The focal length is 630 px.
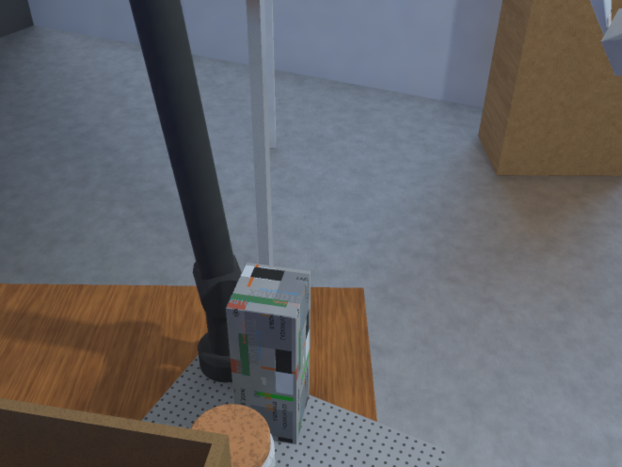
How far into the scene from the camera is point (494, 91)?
2.757 meters

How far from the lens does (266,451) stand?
550 millimetres

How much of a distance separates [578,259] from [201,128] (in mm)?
1956

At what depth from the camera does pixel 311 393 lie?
0.781 m

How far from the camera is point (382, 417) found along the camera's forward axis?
5.517 feet

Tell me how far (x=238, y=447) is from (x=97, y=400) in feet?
0.965

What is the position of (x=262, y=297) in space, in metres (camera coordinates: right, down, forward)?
(-0.049, 0.064, 0.629)

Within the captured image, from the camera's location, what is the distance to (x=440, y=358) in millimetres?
1858

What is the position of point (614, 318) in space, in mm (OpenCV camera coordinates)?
(946, 266, 2006)

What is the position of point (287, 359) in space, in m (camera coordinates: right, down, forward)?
(-0.024, 0.128, 0.641)

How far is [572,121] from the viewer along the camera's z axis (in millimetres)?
2574

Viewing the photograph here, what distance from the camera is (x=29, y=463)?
522 millimetres

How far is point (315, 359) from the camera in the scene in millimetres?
827

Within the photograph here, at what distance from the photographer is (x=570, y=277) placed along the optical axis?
2.170m
